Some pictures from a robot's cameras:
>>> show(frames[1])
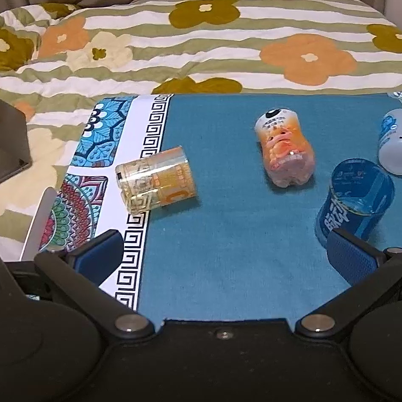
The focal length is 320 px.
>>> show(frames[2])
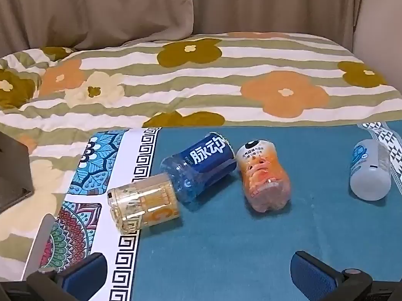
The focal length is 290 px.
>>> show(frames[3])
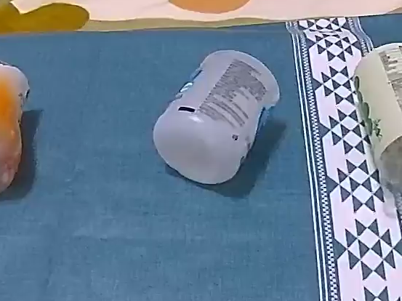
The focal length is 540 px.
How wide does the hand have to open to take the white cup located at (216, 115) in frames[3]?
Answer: Around 5.6 centimetres across.
